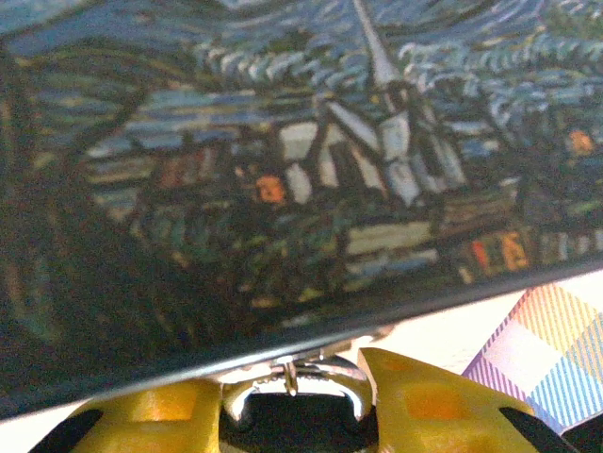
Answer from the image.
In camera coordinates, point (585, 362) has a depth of 0.55 metres.
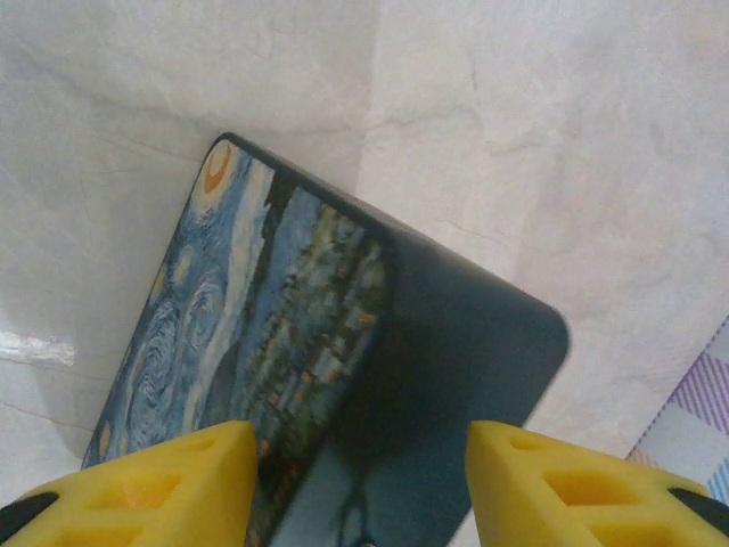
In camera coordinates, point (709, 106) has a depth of 0.35 metres.
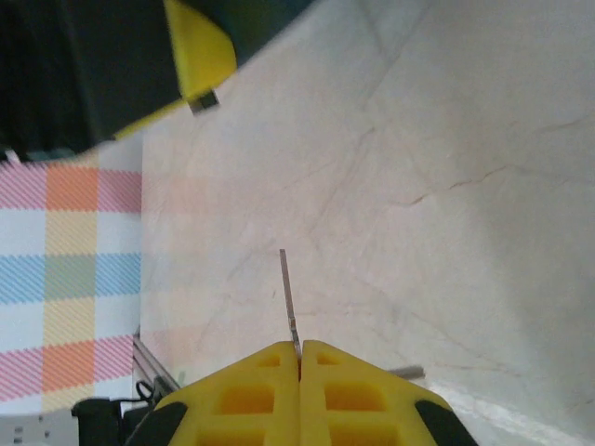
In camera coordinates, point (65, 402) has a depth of 0.71 metres.
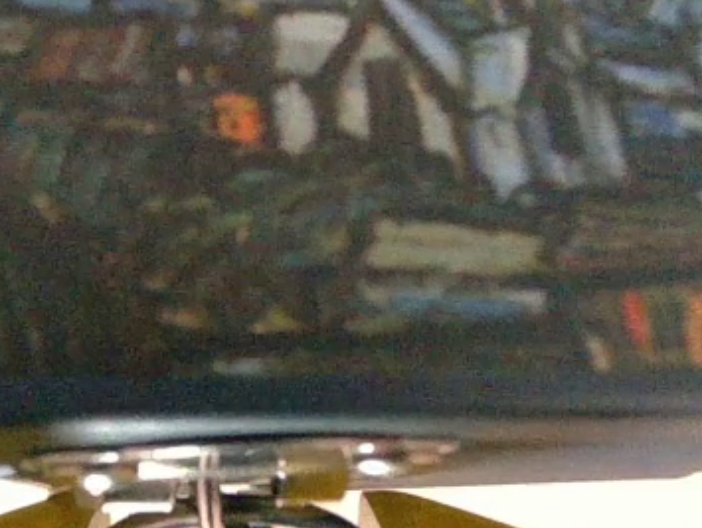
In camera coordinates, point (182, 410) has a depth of 0.06 metres.
